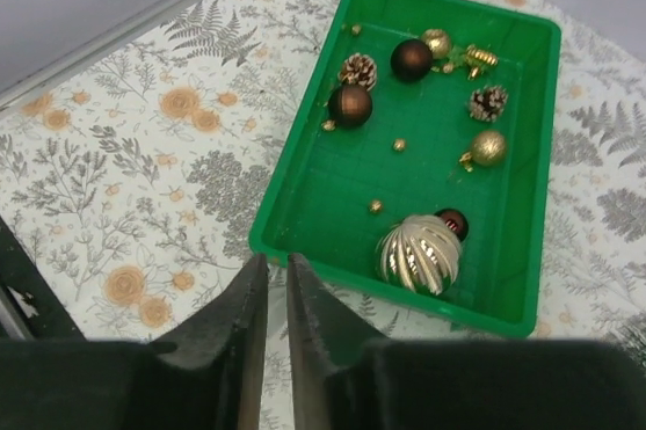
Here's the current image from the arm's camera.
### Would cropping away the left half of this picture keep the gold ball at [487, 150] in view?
Yes

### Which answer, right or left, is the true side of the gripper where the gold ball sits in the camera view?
Right

